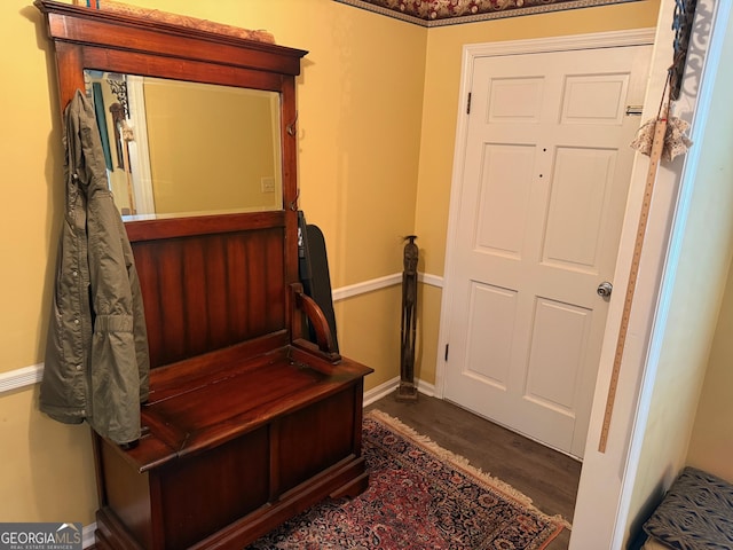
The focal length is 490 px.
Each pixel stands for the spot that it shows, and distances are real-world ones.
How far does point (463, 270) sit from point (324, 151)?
108 centimetres

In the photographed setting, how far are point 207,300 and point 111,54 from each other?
2.97 ft

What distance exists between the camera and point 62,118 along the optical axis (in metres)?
1.50

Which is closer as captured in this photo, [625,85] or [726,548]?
[726,548]

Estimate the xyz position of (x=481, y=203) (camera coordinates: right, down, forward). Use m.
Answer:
(0.64, -0.40, 2.75)

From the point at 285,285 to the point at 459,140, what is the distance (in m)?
1.32

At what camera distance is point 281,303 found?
220cm

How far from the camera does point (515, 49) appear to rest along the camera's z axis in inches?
97.3

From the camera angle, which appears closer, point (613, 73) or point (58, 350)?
point (58, 350)

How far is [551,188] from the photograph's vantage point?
2480mm

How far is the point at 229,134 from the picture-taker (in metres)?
1.94

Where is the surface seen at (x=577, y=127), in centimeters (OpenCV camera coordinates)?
(101, -70, 235)

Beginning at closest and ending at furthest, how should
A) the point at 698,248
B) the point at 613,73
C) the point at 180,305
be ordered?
the point at 698,248 → the point at 180,305 → the point at 613,73

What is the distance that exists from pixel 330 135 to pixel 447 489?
1780 millimetres

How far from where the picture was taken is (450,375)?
3.07 meters

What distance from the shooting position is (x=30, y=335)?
1.64 meters

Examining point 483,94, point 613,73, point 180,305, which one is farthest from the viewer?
point 483,94

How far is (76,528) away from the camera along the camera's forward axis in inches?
72.8

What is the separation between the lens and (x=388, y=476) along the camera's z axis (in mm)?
2373

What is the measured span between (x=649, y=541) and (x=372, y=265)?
180 centimetres

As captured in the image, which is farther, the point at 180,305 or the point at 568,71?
the point at 568,71

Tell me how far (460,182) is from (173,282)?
169cm

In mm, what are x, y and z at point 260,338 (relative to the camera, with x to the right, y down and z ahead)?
(-460, 276, 2141)
